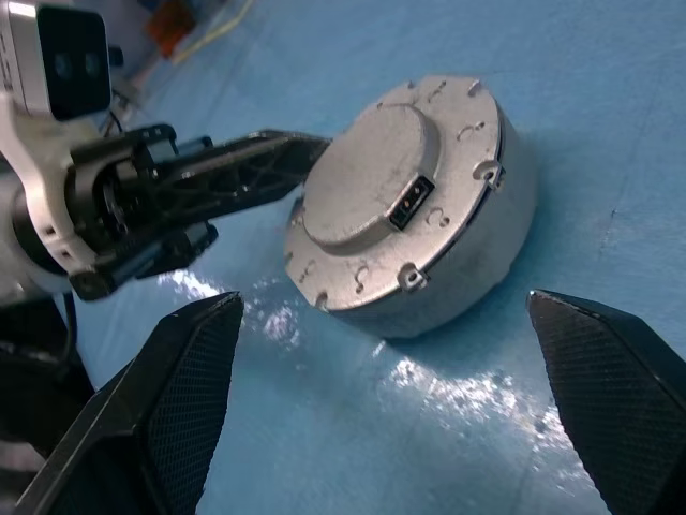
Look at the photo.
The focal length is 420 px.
(1) Which sits closer to the camera, the spot at pixel (576, 352) or the spot at pixel (511, 486), in this frame?
Solution: the spot at pixel (576, 352)
(2) Which sits closer to the camera, the spot at pixel (505, 269) or the spot at pixel (73, 206), in this frame?
Solution: the spot at pixel (505, 269)
(3) Which sits closer to the camera, the spot at pixel (427, 243) or the spot at pixel (615, 131), in this frame?
Solution: the spot at pixel (427, 243)
(4) Is the spot at pixel (476, 293) more distant from the camera than 0.08 meters?
Solution: yes
(5) The spot at pixel (615, 131) and the spot at pixel (576, 352): distance?
Solution: about 0.100 meters
